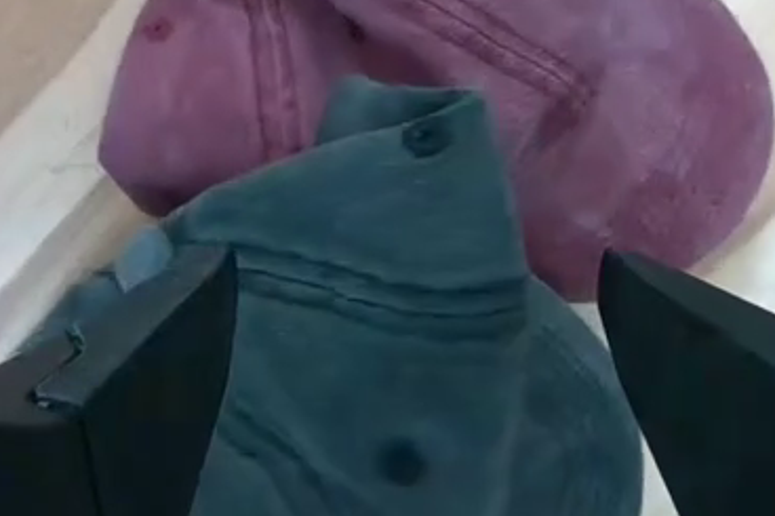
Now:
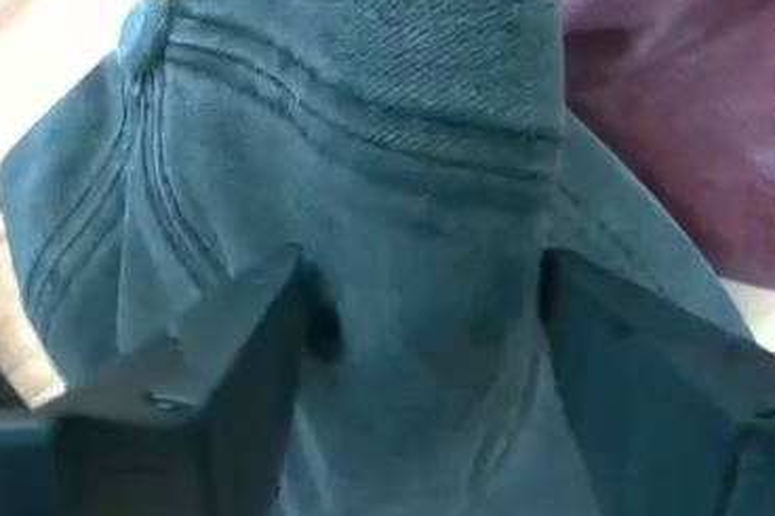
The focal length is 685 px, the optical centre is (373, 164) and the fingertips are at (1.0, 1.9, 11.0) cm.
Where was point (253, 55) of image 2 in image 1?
[277, 267]
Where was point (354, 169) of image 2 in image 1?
[423, 336]
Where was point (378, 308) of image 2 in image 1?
[452, 424]
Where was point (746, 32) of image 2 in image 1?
[560, 148]
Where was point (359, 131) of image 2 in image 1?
[424, 311]
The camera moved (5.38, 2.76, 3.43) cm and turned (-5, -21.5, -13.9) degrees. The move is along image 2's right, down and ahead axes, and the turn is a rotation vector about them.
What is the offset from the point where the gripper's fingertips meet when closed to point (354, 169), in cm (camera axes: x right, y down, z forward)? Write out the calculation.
Same point in image 1: (423, 336)
Lens distortion: small
Corrected for the turn = (423, 336) rotated by (5, 21.5, 13.9) degrees = (655, 327)
Parallax in x = 655 - 354 = 301 px
Pixels from centre = 655 - 373 = 282 px
Depth = (focal length * move right - pixels from centre * move ahead) / parallax = (685 * 5.38 - 282 * 3.43) / 301 = (3685.3 - 967.26) / 301 = 2718.04 / 301 = 9.0 cm
Right of the camera = (x - centre x) * depth / focal length = (354 - 373) * 9.0 / 685 = -0.2 cm
Down from the camera = (y - centre y) * depth / focal length = (169 - 164) * 9.0 / 685 = 0.1 cm
Offset = (right, down, depth) - fingertips = (-0.2, 0.1, 9.0) - (1.0, 1.9, 11.0) = (-1.2, -1.8, -2.0) cm
Would closing now pinch that exact spot? no
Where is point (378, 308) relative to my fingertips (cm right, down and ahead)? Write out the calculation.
Same point in image 1: (452, 424)
Lens distortion: small
Corrected for the turn = (452, 424) rotated by (5, 21.5, 13.9) degrees = (662, 425)
Parallax in x = 662 - 378 = 284 px
Pixels from centre = 662 - 373 = 289 px
Depth = (focal length * move right - pixels from centre * move ahead) / parallax = (685 * 5.38 - 289 * 3.43) / 284 = (3685.3 - 991.27) / 284 = 2694.03 / 284 = 9.5 cm
Right of the camera = (x - centre x) * depth / focal length = (378 - 373) * 9.5 / 685 = 0.1 cm
Down from the camera = (y - centre y) * depth / focal length = (308 - 164) * 9.5 / 685 = 2.0 cm
Offset = (right, down, depth) - fingertips = (0.1, 2.0, 9.5) - (1.0, 1.9, 11.0) = (-0.9, 0.1, -1.5) cm
Would closing now pinch that exact spot? yes
